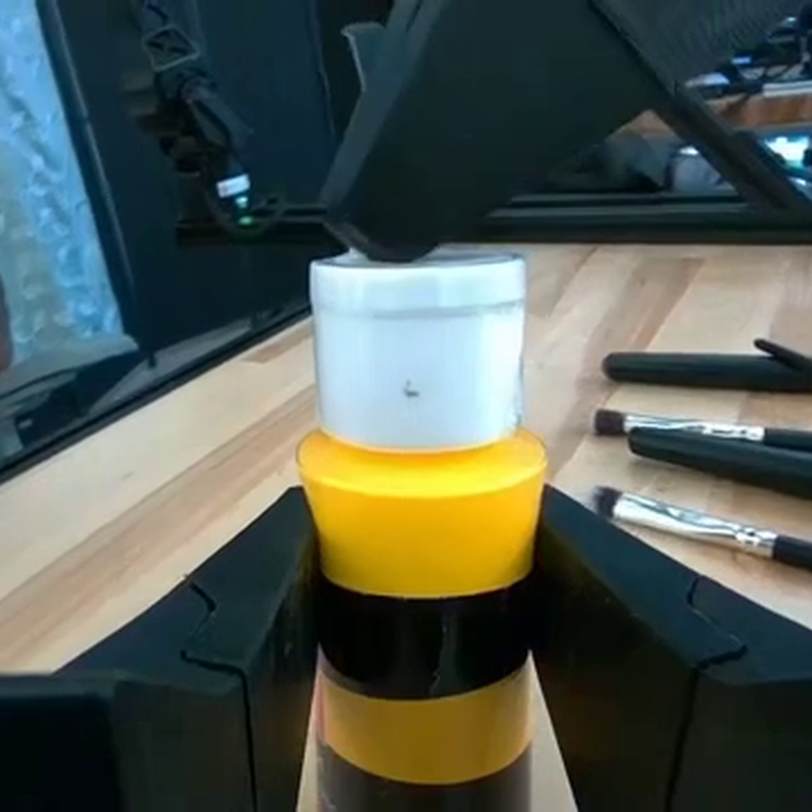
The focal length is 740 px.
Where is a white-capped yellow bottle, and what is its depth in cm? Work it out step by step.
Location: (420, 463)
Opposite edges: (318, 528), (532, 532)
Size in the image = sqrt((532 - 318)^2 + (532 - 528)^2) = 214 px
Actual size: about 2.6 cm
Distance from the camera = focal length * actual size / size in the image = 740 * 2.6 / 214 = 9.0 cm
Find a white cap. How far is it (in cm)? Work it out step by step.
Location: (416, 319)
Opposite edges: (316, 350), (522, 350)
Size in the image = 522 - 316 = 206 px
Actual size: about 2.4 cm
Distance from the camera = focal length * actual size / size in the image = 740 * 2.4 / 206 = 8.6 cm
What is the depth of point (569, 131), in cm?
8.3
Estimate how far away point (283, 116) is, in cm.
306.9
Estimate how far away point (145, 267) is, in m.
3.019
